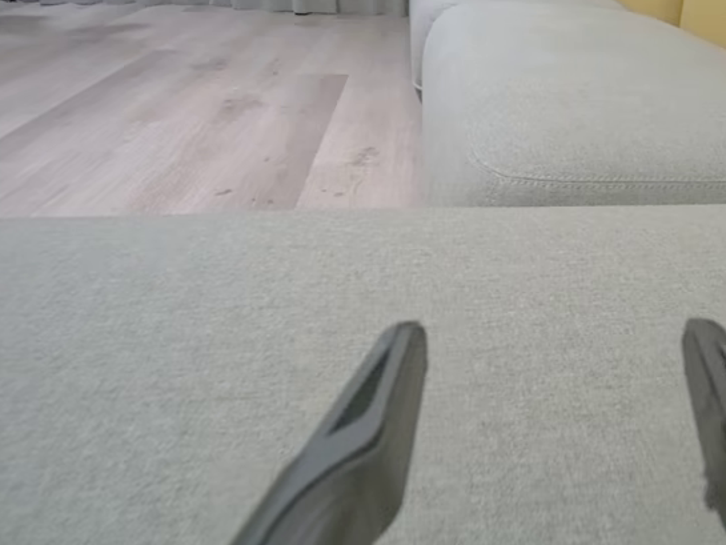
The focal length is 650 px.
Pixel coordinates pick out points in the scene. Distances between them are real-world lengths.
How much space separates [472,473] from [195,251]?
0.218m

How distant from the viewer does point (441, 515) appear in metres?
0.196

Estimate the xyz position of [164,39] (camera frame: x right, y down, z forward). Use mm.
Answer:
(-733, -896, 2803)

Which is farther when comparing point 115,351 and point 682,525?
point 115,351

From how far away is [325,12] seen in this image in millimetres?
3445

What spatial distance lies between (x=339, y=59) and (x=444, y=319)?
92.97 inches

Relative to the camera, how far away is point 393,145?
1.682 meters

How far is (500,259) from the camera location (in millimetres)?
336

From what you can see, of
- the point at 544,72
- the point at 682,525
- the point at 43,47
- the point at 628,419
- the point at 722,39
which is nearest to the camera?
the point at 682,525

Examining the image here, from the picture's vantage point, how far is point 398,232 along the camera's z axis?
0.380m

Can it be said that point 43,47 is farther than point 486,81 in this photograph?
Yes

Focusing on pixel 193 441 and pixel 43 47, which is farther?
pixel 43 47

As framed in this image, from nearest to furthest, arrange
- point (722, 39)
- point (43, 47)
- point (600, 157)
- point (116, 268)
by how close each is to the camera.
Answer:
point (116, 268)
point (600, 157)
point (722, 39)
point (43, 47)

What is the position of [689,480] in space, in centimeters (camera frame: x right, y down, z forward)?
(10.4, 6.9, 19.2)

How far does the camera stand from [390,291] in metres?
0.312

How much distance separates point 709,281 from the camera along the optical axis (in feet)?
0.971

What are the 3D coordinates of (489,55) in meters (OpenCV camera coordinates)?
(0.181, -0.317, 0.941)

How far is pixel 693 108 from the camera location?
659 mm

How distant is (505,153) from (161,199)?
94.4 cm

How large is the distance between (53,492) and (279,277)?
0.137 metres

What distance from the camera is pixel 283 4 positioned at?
3.441 m

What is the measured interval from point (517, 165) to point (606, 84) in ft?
0.808

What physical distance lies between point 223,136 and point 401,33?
62.30 inches
